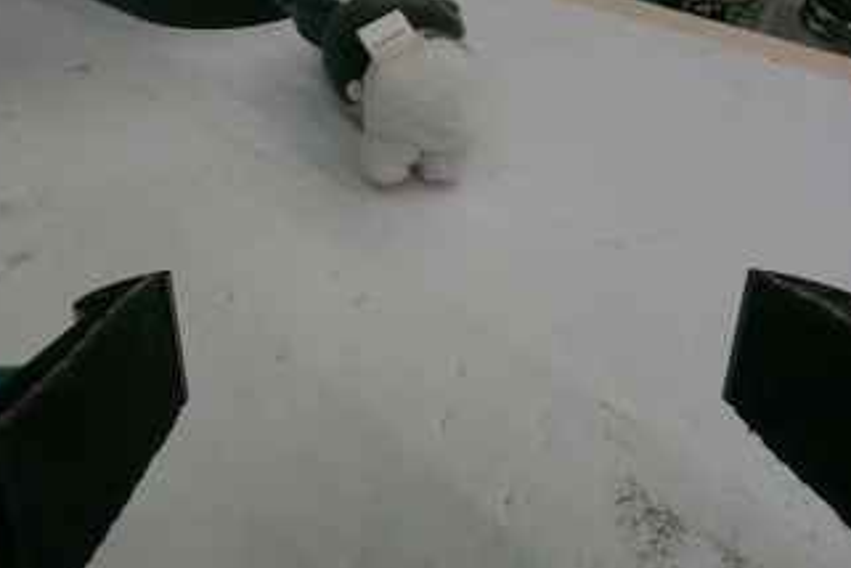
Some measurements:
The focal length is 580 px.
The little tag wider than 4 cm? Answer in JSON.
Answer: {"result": false}
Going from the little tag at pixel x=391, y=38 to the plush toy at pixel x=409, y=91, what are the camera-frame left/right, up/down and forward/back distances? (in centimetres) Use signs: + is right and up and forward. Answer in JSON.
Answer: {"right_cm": 0.7, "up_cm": -1.9, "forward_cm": 0.0}
